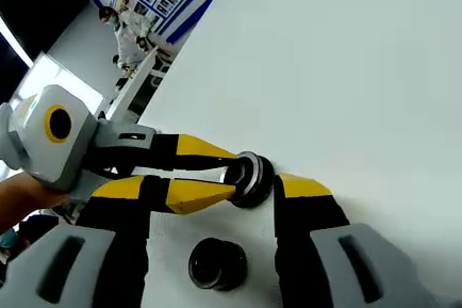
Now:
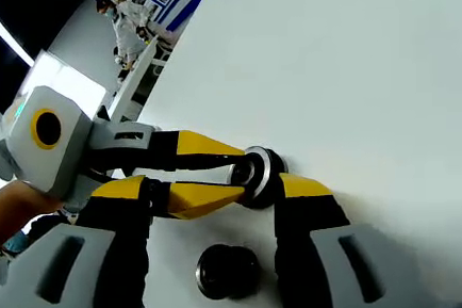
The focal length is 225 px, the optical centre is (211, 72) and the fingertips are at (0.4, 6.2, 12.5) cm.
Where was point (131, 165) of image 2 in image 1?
[132, 164]
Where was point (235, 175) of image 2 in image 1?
[228, 175]
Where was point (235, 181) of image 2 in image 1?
[228, 180]
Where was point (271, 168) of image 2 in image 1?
[261, 171]
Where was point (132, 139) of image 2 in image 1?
[135, 139]
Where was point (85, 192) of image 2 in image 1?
[89, 186]
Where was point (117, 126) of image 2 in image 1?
[121, 127]
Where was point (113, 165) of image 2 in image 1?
[115, 163]
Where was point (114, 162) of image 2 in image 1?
[117, 160]
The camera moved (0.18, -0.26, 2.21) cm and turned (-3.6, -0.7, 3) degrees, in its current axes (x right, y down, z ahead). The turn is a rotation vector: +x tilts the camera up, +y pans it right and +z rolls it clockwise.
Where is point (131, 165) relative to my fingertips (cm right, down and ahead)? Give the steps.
Match in image 1: (132, 164)
Lens distortion: noticeable, but triangulation still works here
With the camera's turn undone = (132, 164) rotated by (3.6, 0.7, -3) degrees = (141, 151)
Disparity in y = 151 - 165 = -14 px
Pixels from centre = 151 - 72 = 79 px
Depth = (focal length × move down - pixels from centre × move ahead) / disparity = (225 × (-0.26) - 79 × 2.21) / (-14) = (-58.5 - 174.59) / (-14) = -233.09 / (-14) = 16.6 cm
Right of the camera ≈ -6.7 cm
Down from the camera ≈ 7.7 cm
From the fingertips = (right, down, depth) - fingertips = (-6.7, 7.7, 16.6) - (0.4, 6.2, 12.5) = (-7.1, 1.5, 4.1) cm
Would closing now pinch that exact spot? no
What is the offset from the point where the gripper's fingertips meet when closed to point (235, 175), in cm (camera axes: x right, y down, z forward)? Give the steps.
Match in image 1: (228, 175)
Lens distortion: small
With the camera's turn undone = (228, 175) rotated by (3.6, 0.7, -3) degrees = (235, 157)
Disparity in y = 157 - 175 = -18 px
Pixels from centre = 157 - 72 = 85 px
Depth = (focal length × move down - pixels from centre × move ahead) / disparity = (225 × (-0.26) - 85 × 2.21) / (-18) = (-58.5 - 187.85) / (-18) = -246.35 / (-18) = 13.7 cm
Right of the camera ≈ 1.6 cm
Down from the camera ≈ 6.8 cm
From the fingertips = (right, down, depth) - fingertips = (1.6, 6.8, 13.7) - (0.4, 6.2, 12.5) = (1.2, 0.6, 1.2) cm
Would closing now pinch that exact spot? maybe
